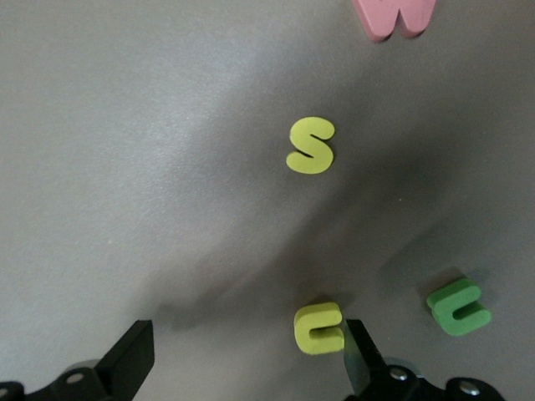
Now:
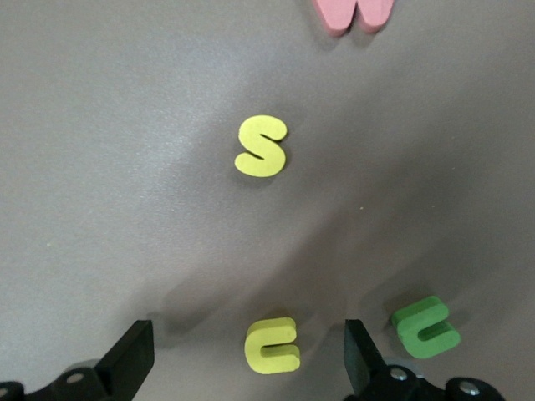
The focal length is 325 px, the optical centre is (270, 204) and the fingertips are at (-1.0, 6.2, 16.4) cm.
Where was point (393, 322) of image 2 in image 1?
[430, 303]
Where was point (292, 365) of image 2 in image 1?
[338, 345]
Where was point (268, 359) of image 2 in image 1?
[316, 341]
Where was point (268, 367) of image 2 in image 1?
[316, 348]
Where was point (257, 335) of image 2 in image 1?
[306, 319]
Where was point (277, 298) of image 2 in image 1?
[321, 285]
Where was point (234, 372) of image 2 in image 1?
[284, 353]
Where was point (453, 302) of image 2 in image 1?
[485, 282]
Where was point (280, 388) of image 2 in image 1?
[330, 366]
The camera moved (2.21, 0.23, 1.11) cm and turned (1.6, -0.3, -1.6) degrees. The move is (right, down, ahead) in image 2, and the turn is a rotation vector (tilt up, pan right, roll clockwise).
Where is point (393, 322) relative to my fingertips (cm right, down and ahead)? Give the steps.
Match in image 1: (430, 303)
Lens distortion: small
Without the rotation = (430, 303) rotated by (-1.6, 0.3, 1.6) degrees = (431, 318)
Disparity in x = 431 - 393 = 38 px
Pixels from centre = 431 - 270 = 161 px
Depth = (focal length * move right - pixels from centre * move ahead) / disparity = (325 * 2.21 - 161 * 1.11) / 38 = (718.25 - 178.71) / 38 = 539.54 / 38 = 14.2 cm
Right of the camera = (x - centre x) * depth / focal length = (393 - 270) * 14.2 / 325 = 5.4 cm
Down from the camera = (y - centre y) * depth / focal length = (322 - 204) * 14.2 / 325 = 5.2 cm
From the fingertips = (right, down, depth) - fingertips = (5.4, 5.2, 14.2) - (-1.0, 6.2, 16.4) = (6.4, -1.0, -2.2) cm
Would the fingertips close on that exact spot? no
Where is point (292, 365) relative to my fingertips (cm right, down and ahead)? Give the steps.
Match in image 1: (338, 345)
Lens distortion: small
Without the rotation = (338, 345) rotated by (-1.6, 0.3, 1.6) degrees = (337, 358)
Disparity in x = 337 - 292 = 45 px
Pixels from centre = 337 - 270 = 67 px
Depth = (focal length * move right - pixels from centre * move ahead) / disparity = (325 * 2.21 - 67 * 1.11) / 45 = (718.25 - 74.37) / 45 = 643.88 / 45 = 14.3 cm
Right of the camera = (x - centre x) * depth / focal length = (292 - 270) * 14.3 / 325 = 1.0 cm
Down from the camera = (y - centre y) * depth / focal length = (365 - 204) * 14.3 / 325 = 7.1 cm
From the fingertips = (right, down, depth) - fingertips = (1.0, 7.1, 14.3) - (-1.0, 6.2, 16.4) = (2.0, 0.9, -2.1) cm
Would the fingertips close on that exact spot? maybe
